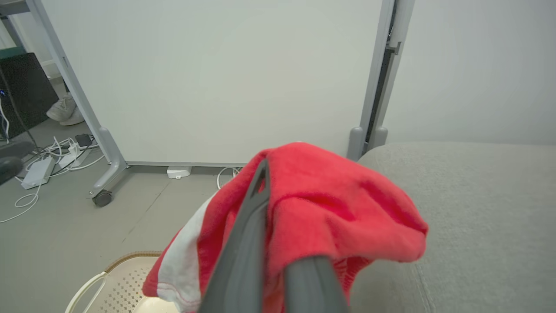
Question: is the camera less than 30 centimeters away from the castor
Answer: No

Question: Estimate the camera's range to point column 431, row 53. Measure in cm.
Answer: 55.2 centimeters

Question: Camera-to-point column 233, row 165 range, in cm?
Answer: 85.3 centimeters

